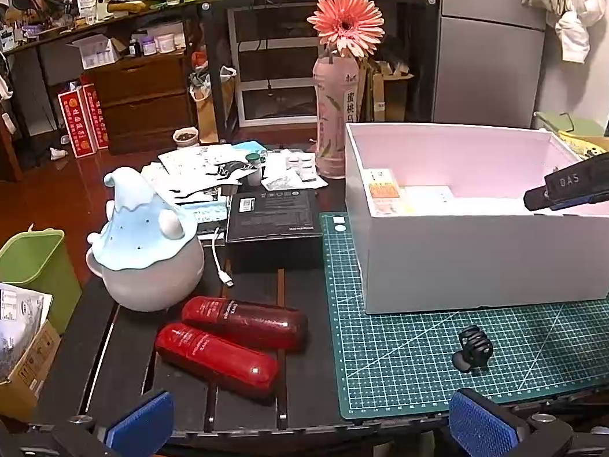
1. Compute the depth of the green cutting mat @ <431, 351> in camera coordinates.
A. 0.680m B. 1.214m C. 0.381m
C
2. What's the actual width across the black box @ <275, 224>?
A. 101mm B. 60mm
A
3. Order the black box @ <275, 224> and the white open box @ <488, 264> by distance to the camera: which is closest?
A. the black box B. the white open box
B
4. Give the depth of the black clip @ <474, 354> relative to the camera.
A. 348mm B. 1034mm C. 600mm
A
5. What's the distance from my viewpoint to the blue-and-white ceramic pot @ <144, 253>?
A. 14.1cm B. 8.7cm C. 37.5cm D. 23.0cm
C
